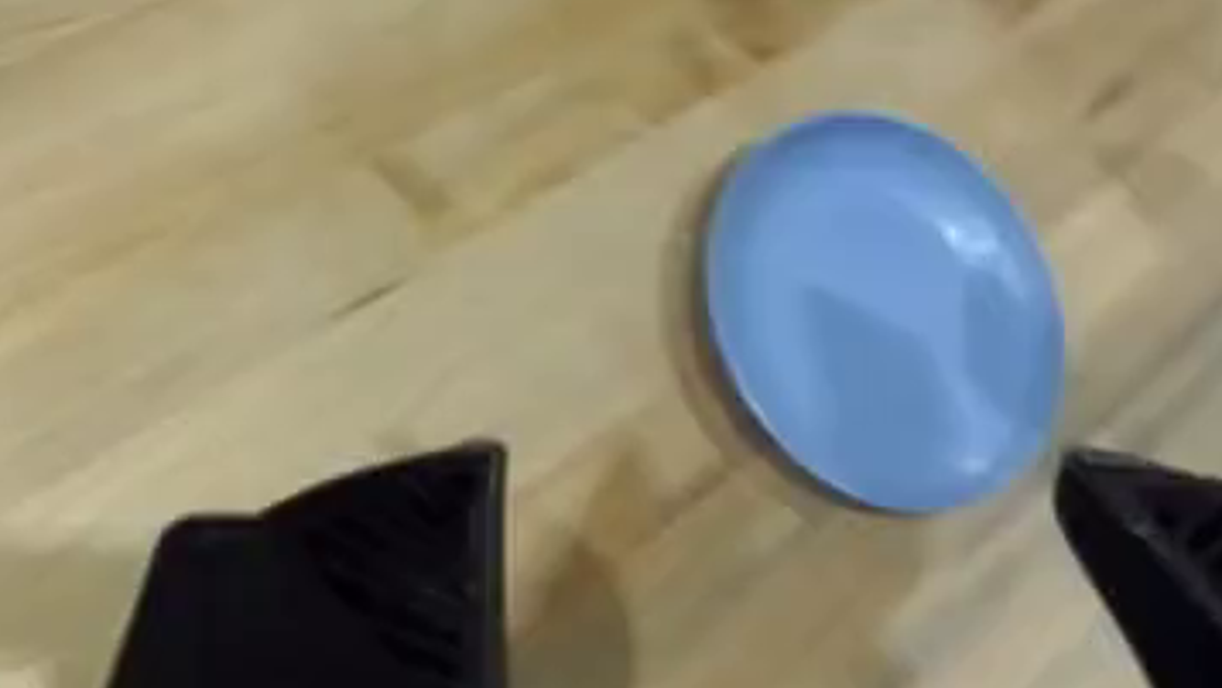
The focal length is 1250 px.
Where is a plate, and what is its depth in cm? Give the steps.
Position in the image: (884, 323)
Edges: (791, 127), (976, 497)
Apparent span = sqrt((976 - 791)**2 + (497 - 127)**2) = 414 px
Physical span ~ 17.6 cm
Distance from the camera = focal length * physical span / apparent span = 1250 * 17.6 / 414 = 53.1 cm
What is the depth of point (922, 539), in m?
0.529
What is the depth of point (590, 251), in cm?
50.7
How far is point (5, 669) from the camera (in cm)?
39.5
